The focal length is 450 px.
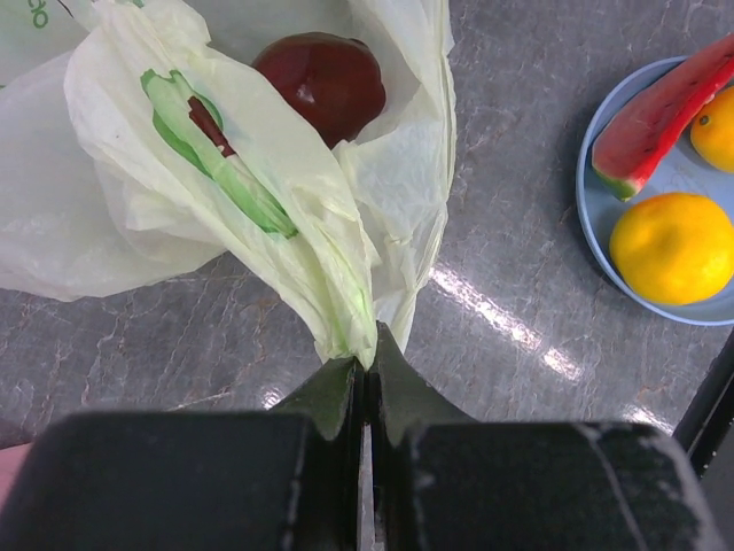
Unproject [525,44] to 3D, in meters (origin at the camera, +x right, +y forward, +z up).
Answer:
(0.117, 0.343, 0.179)

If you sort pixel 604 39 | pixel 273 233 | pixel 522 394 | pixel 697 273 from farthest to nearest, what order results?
1. pixel 604 39
2. pixel 522 394
3. pixel 697 273
4. pixel 273 233

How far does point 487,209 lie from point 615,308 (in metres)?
0.12

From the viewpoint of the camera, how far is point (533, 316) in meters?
0.33

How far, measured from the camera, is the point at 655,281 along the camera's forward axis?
0.28 metres

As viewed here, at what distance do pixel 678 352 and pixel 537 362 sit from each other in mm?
118

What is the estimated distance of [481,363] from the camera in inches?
12.75

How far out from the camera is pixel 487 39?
1.113ft

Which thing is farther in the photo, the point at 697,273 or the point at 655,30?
the point at 655,30

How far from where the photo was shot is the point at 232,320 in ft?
0.99

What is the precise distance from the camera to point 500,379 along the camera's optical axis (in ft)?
1.07

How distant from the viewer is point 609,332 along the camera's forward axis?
33.9 cm

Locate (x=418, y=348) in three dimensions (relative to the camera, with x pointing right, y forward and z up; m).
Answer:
(0.031, 0.318, -0.050)

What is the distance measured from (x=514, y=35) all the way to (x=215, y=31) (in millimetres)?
222

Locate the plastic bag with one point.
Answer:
(139,195)

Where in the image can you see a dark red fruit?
[327,75]

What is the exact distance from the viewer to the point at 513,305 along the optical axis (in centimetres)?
33.0

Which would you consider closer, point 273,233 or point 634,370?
point 273,233

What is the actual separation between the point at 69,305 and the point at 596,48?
42.8 cm
